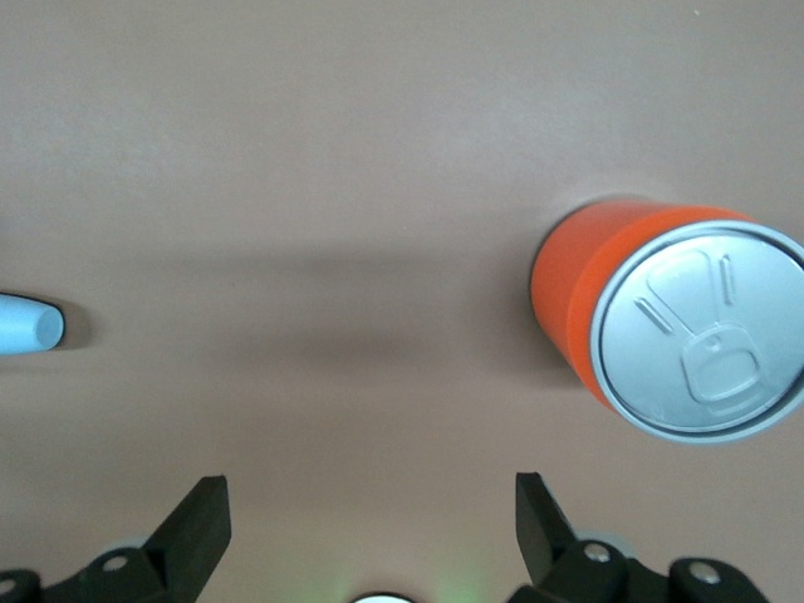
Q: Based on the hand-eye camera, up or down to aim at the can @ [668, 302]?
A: Up
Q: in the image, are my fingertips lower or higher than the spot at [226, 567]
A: Higher
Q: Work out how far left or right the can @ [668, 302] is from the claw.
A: Right: 0.198 m
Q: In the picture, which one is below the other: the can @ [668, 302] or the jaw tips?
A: The jaw tips
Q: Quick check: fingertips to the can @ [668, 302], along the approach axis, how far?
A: About 0.180 m
